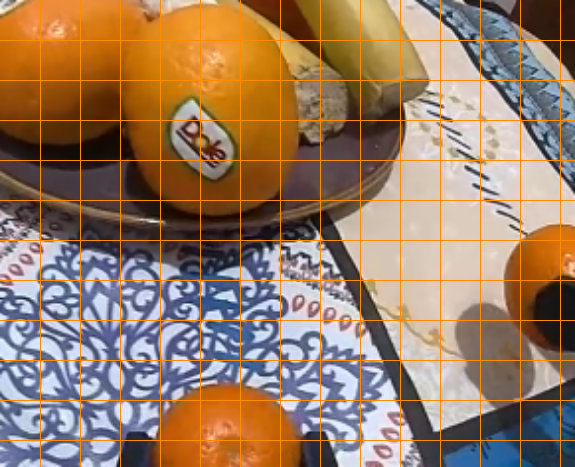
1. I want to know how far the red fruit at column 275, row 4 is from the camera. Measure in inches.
8.3
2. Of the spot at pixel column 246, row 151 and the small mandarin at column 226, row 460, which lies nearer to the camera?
small mandarin at column 226, row 460
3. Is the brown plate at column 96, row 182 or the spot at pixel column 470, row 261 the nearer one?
brown plate at column 96, row 182
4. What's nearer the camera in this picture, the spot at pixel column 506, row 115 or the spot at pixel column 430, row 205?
spot at pixel column 430, row 205
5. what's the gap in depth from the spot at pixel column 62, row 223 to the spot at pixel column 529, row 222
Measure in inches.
2.7
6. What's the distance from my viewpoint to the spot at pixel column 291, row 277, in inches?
6.2
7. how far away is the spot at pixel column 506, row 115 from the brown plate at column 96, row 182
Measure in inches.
9.1
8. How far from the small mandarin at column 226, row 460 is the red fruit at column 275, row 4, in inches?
7.4
